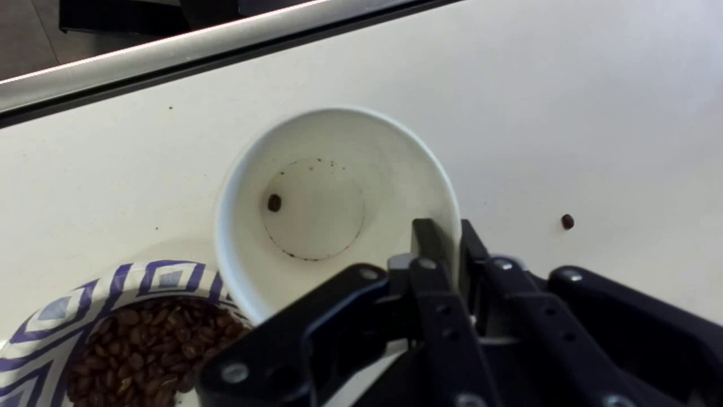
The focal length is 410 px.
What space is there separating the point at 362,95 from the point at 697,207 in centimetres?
28.3

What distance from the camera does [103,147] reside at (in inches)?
8.77

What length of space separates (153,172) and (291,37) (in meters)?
0.136

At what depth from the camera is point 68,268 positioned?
0.220 metres

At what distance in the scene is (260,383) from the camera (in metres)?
0.083

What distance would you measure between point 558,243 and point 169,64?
0.290 m

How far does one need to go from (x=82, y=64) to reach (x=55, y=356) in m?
0.169

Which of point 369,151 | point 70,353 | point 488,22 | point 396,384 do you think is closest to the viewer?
point 396,384

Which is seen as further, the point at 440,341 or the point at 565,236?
the point at 565,236

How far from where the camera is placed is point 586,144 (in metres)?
0.301

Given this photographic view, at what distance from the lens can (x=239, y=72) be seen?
23.9 cm

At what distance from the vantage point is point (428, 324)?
92mm

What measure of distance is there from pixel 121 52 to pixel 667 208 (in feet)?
1.321

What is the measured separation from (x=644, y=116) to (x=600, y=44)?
0.212 feet

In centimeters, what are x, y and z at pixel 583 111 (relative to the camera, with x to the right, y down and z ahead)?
(15.8, -6.8, 30.0)

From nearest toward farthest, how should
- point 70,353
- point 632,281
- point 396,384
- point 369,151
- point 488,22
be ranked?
1. point 396,384
2. point 369,151
3. point 70,353
4. point 488,22
5. point 632,281

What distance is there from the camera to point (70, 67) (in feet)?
0.824

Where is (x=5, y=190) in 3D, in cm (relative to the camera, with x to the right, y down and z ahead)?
(-18.3, -0.8, 21.2)

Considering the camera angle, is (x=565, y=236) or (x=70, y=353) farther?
(x=565, y=236)

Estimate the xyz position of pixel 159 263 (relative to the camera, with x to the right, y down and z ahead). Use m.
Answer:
(-0.099, 0.028, 0.199)

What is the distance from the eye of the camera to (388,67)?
262mm

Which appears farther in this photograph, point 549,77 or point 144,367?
point 549,77

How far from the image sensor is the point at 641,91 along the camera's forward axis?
312 mm
